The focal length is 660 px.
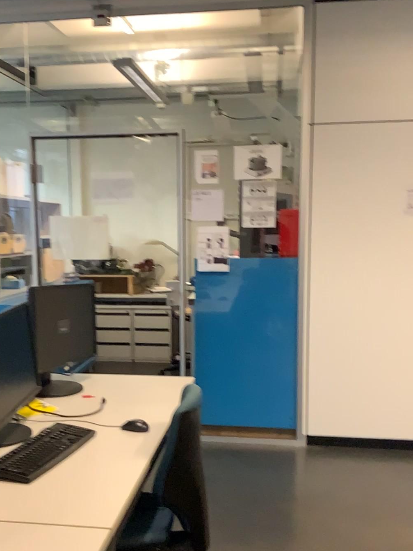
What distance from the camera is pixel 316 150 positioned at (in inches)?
166

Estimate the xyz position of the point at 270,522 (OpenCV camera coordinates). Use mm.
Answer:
(313, 1214, 3191)

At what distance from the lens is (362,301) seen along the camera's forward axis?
4.28 metres

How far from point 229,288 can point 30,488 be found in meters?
2.71

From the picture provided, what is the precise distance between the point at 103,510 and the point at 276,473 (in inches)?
92.3

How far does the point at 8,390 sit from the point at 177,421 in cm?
62

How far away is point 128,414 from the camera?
2.52m

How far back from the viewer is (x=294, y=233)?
4426 mm

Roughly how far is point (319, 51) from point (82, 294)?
7.31 ft

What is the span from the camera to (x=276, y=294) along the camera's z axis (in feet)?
14.3

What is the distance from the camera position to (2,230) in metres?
4.72

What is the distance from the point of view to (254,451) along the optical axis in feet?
13.9

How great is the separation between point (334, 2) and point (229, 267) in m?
1.74

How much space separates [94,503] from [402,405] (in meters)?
3.03

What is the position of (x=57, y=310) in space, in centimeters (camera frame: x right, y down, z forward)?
(-66, 15, 286)

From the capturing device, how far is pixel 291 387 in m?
4.40

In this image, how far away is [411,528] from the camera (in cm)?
315

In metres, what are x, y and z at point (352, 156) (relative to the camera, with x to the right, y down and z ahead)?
(0.92, -0.74, 4.21)
